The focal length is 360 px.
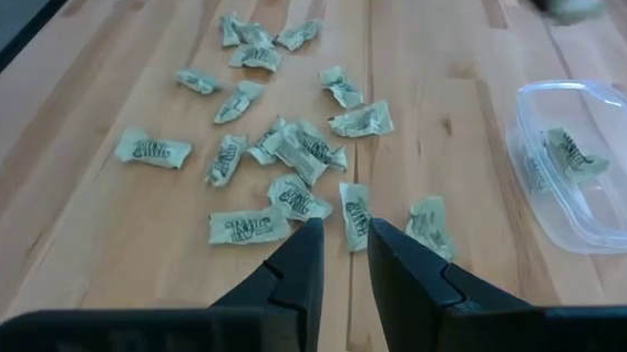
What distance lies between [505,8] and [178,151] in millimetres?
428

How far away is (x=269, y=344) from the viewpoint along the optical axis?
35 mm

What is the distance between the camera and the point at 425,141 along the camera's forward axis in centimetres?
31.8

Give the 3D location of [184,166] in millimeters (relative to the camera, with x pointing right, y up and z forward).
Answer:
(-107, 8, 300)

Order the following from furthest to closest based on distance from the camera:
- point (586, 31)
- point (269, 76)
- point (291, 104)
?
point (586, 31) > point (269, 76) > point (291, 104)

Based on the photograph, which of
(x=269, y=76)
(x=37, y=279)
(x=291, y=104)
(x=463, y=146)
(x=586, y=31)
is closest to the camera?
(x=37, y=279)

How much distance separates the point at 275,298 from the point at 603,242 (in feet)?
0.97

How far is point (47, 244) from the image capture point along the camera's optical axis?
26.0 centimetres

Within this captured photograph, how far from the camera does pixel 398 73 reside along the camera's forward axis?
0.37 m

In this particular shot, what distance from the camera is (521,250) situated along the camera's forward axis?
10.21 inches

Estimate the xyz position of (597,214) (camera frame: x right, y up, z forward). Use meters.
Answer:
(0.222, -0.030, 0.275)

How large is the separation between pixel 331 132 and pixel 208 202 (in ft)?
0.40

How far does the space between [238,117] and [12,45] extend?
276mm

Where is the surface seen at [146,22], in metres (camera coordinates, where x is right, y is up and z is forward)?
(-0.193, 0.177, 0.417)

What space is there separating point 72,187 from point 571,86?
45.5cm

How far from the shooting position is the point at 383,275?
9.0 cm

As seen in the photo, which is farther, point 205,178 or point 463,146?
point 463,146

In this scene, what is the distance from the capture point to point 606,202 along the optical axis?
11.12 inches

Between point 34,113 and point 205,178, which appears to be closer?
point 205,178

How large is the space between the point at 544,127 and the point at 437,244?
17.1cm

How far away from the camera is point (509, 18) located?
0.43 meters

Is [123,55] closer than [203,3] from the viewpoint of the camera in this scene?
Yes

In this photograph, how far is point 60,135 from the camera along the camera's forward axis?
31.7 cm
